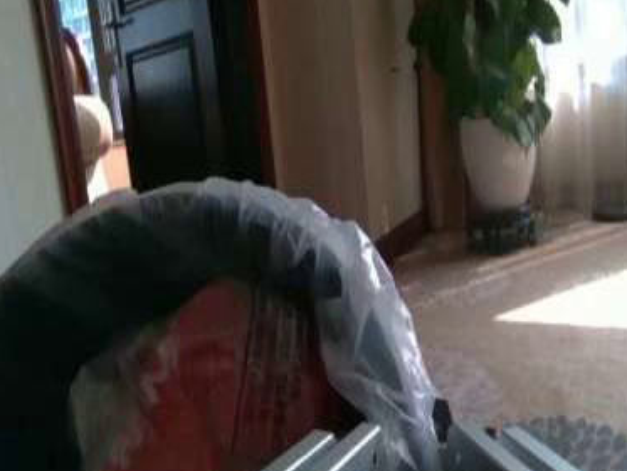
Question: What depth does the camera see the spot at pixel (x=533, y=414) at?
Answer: I'd say 1.14 meters.

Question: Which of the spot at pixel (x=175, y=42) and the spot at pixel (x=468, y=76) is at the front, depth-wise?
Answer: The spot at pixel (x=468, y=76).

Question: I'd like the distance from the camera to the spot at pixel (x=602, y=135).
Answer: Roughly 2.54 meters.

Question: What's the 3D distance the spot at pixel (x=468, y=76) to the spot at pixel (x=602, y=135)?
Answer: Somewhere around 0.93 meters.

